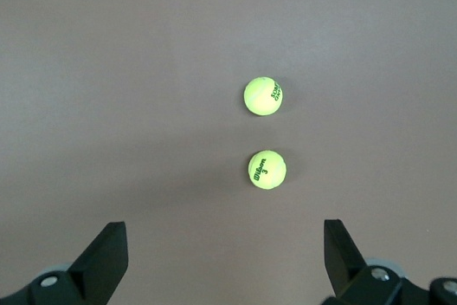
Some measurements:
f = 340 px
remaining fingertip advance to the tennis ball at pixel x=264, y=92 = 40.7 cm.
the tennis ball at pixel x=264, y=92 up/down from approach axis (gripper frame) = Up by 3.3 cm.
the tennis ball at pixel x=264, y=92 side-to-side offset relative to the gripper = Right by 4.2 cm.
